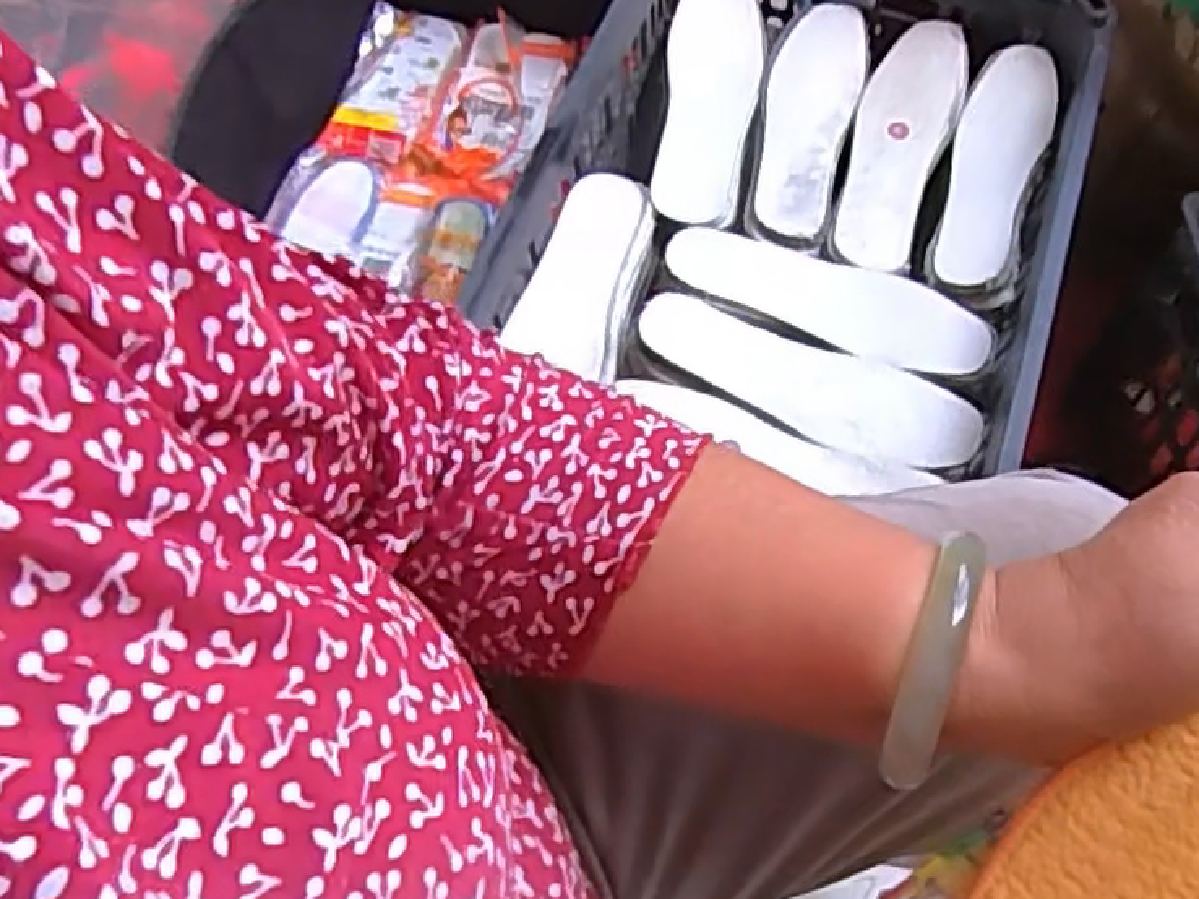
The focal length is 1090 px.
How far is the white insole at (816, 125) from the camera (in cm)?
80.6
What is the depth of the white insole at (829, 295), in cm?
73.6
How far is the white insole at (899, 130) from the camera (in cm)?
79.8
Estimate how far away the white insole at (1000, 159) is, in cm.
78.6
